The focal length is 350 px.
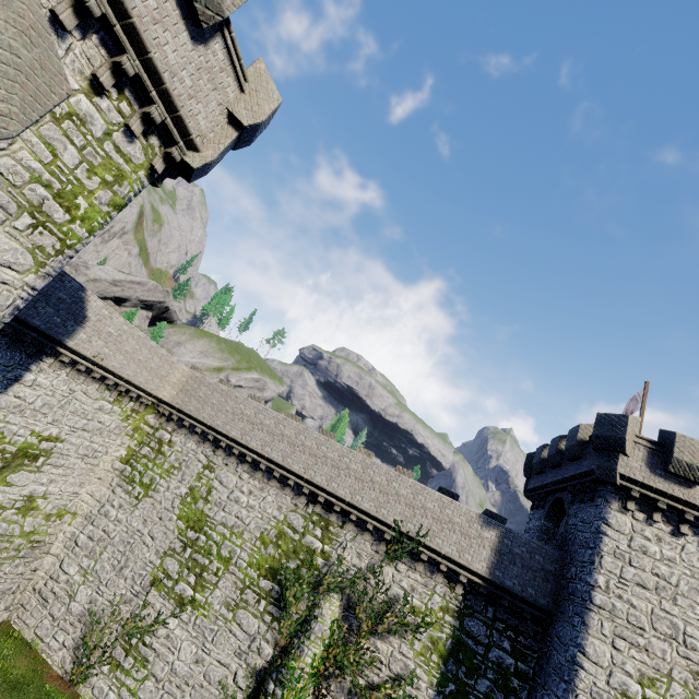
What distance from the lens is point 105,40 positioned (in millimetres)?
7242

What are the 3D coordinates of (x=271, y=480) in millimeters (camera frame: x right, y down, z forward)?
(-4542, 7591, 20328)

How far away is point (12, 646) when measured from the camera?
17.0 meters

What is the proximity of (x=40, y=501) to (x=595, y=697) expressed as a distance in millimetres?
26515

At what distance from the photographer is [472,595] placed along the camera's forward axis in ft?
55.5

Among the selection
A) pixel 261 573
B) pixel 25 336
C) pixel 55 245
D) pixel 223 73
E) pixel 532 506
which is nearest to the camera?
pixel 55 245

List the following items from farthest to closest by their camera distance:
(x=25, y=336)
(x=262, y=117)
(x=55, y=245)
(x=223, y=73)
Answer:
(x=25, y=336) → (x=262, y=117) → (x=223, y=73) → (x=55, y=245)

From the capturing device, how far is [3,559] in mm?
17344

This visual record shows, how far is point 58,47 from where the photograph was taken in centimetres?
664

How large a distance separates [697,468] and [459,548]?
1086 cm

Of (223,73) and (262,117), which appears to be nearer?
(223,73)

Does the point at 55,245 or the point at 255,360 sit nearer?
the point at 55,245

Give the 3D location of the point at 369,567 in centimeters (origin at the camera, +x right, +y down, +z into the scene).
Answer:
(102, 1101, 1766)

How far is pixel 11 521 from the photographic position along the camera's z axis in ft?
57.2

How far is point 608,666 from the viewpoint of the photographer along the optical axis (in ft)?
42.9

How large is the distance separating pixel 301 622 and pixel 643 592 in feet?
48.7

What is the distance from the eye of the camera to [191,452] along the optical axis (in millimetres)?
21719

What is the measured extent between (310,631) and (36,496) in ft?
51.5

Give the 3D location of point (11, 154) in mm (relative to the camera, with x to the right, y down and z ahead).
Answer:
(-6374, -3676, 6590)

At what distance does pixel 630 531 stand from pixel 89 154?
22.7 meters

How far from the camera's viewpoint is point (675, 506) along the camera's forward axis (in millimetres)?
14828

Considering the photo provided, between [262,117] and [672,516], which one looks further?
[672,516]

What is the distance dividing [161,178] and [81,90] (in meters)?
2.65
